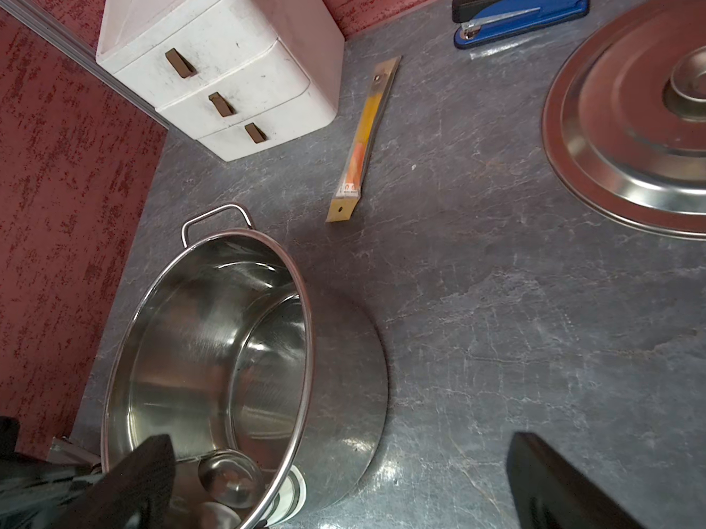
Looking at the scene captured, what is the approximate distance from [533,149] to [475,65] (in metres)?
0.15

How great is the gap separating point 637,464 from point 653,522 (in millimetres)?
35

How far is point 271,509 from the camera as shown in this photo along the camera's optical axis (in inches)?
10.08

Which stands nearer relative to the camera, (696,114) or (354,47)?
(696,114)

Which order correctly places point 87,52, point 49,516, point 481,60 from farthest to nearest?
point 87,52 > point 481,60 > point 49,516

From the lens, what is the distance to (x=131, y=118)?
84.2 centimetres

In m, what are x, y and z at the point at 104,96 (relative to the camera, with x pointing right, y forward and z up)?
(-0.576, 0.788, 0.363)

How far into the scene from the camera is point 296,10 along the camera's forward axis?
501mm

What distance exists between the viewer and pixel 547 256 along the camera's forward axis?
1.208 feet

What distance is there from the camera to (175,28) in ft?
1.42

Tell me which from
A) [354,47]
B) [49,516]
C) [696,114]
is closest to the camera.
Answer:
[49,516]

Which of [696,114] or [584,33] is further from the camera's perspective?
[584,33]

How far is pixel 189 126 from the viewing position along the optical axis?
599 mm

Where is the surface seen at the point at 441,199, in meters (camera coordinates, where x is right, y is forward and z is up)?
(0.108, 0.444, 0.076)

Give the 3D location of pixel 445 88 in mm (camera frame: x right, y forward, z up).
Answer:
(125, 493, 226)

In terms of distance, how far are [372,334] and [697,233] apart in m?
0.30

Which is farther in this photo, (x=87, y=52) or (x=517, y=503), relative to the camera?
(x=87, y=52)

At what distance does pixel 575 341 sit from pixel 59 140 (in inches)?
37.12

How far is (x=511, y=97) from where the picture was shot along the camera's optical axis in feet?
1.45

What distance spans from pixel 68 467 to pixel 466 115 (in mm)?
499

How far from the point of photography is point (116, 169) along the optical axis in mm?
802

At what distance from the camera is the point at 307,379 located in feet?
0.85

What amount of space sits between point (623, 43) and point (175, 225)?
738 millimetres
